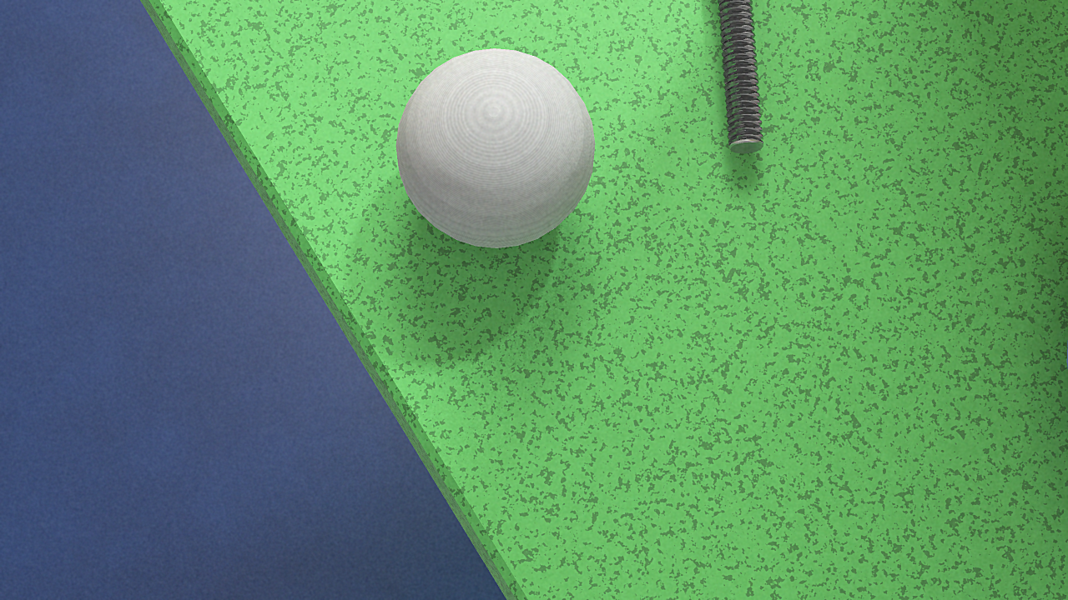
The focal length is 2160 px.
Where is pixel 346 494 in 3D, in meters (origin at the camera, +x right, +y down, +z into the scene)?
(-0.106, 0.111, 1.228)

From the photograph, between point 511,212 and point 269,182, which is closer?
point 511,212

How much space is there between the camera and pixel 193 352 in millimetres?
1252

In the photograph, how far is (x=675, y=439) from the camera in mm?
469

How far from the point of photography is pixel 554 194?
1.483ft

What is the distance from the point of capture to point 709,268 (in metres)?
0.480

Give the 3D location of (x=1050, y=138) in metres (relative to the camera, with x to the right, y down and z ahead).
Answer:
(0.117, -0.037, 0.489)

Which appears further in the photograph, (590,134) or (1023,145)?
(1023,145)

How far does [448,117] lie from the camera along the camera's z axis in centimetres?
44.7

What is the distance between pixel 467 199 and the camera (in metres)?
0.449

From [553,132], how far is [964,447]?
11.3cm

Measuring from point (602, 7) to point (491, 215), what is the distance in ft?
0.241

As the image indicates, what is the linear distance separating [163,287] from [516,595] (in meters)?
0.832

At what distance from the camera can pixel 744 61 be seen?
48.4 cm

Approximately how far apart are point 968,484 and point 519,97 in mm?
128

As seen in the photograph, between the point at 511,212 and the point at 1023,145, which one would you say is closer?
the point at 511,212

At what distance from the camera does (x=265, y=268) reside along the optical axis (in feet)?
4.154

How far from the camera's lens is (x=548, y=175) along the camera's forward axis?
0.449 m

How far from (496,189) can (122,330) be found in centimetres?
84.2

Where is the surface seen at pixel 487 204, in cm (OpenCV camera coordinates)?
(-1.0, -2.0, 44.9)
